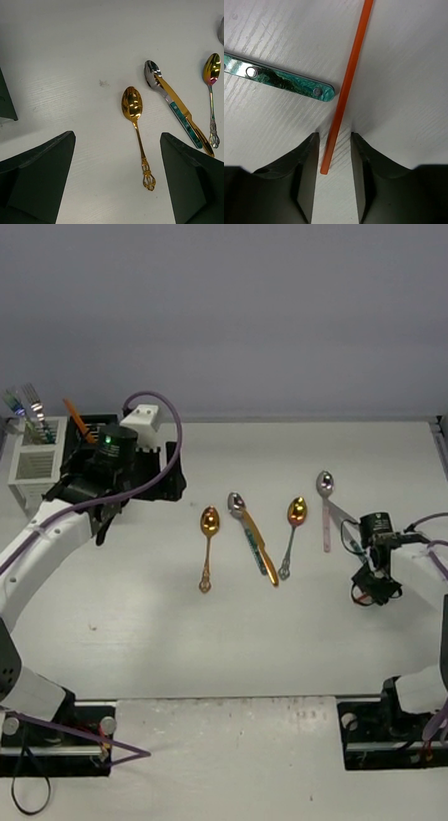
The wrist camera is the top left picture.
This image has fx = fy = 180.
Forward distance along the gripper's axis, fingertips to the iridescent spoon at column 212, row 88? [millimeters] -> around 223 mm
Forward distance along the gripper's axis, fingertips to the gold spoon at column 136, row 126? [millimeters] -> around 128 mm
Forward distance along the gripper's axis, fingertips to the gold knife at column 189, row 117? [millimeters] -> around 157 mm
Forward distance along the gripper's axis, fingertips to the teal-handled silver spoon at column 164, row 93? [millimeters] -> around 188 mm
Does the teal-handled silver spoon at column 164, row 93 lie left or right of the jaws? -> right
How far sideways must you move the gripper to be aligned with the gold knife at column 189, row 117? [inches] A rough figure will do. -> right 6 in
